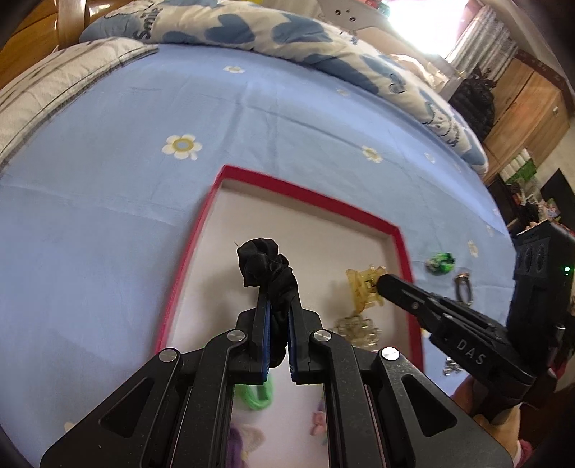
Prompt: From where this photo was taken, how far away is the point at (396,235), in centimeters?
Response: 23.7 centimeters

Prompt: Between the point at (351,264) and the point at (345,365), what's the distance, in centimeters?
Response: 16.6 centimeters

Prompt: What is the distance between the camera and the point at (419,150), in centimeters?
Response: 51.6 centimeters

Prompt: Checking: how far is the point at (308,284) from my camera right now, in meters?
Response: 0.187 meters

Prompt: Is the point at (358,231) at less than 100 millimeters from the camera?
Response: nope

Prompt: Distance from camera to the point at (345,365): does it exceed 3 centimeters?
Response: yep

